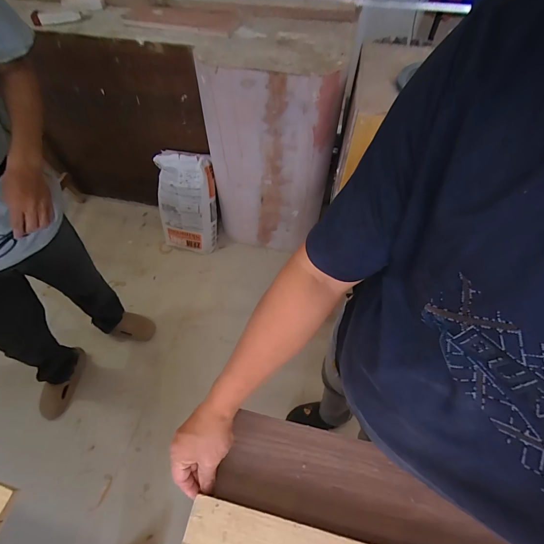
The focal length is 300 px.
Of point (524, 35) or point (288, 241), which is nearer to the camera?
point (524, 35)

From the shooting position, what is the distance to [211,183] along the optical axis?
1.396m

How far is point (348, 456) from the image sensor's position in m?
0.430

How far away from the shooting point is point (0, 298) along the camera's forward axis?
0.763 metres

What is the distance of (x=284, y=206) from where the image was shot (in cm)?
136.5

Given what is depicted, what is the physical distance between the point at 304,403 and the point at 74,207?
175.5 cm

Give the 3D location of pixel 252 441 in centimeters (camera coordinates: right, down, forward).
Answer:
(-2.9, 24.3, 43.9)

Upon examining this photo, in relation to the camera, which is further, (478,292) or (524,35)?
(478,292)

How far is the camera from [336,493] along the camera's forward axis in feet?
1.354

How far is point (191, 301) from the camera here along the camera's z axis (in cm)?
147.8

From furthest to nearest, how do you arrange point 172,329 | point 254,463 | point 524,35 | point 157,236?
point 157,236 > point 172,329 > point 254,463 > point 524,35

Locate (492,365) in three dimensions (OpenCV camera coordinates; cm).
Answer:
(16.1, 6.9, 22.9)

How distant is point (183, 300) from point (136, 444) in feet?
2.018

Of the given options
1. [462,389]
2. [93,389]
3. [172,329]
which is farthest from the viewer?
[172,329]

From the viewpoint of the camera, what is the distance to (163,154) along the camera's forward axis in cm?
138.5

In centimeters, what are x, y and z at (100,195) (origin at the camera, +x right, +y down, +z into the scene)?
(-109.5, -49.0, 191.0)

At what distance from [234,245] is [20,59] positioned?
1051mm

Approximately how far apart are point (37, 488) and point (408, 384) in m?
1.285

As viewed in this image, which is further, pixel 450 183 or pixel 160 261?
pixel 160 261

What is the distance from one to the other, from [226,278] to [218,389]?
1.141 meters

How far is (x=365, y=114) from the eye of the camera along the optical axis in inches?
32.81

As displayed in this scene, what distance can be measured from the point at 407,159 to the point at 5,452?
4.937 ft

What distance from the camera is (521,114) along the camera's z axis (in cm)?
16.4
